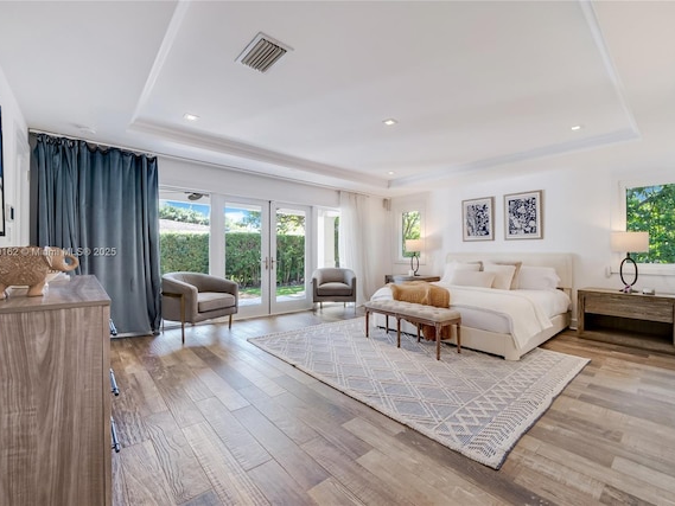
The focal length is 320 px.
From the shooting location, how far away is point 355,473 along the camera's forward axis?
160cm

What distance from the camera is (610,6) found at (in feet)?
5.06

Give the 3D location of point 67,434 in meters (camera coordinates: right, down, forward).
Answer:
(-0.93, 0.62, 1.12)

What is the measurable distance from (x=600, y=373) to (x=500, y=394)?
1189 millimetres

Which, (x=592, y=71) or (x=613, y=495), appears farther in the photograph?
(x=592, y=71)

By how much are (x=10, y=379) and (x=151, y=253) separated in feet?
11.0

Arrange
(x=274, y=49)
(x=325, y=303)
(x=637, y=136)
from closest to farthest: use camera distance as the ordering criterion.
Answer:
(x=274, y=49) < (x=637, y=136) < (x=325, y=303)

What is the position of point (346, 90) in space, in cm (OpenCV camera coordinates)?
(8, -132, 261)

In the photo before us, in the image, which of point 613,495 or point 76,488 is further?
point 613,495

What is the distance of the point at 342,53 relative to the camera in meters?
2.12

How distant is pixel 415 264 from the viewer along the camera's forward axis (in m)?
6.50

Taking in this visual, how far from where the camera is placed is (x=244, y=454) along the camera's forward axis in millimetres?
1765

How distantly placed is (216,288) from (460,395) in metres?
3.39

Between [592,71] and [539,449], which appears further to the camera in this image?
[592,71]

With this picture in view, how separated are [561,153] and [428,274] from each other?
309 centimetres

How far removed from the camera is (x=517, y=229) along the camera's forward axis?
5.04 m

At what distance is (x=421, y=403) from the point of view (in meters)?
2.28

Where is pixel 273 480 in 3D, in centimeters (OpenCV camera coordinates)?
(-31, 110, 156)

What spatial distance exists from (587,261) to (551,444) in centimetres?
353

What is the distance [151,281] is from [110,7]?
3.19 m

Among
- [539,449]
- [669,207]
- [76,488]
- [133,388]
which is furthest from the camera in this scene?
[669,207]

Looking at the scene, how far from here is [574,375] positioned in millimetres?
2771

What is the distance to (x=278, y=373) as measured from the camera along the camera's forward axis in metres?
2.86
